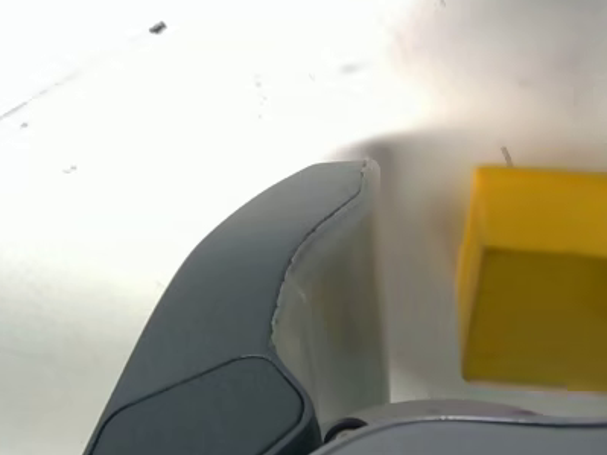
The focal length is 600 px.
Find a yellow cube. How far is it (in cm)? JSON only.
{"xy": [563, 265], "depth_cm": 12.4}
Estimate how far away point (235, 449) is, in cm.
6.5
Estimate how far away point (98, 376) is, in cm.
21.6
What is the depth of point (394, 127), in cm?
15.4
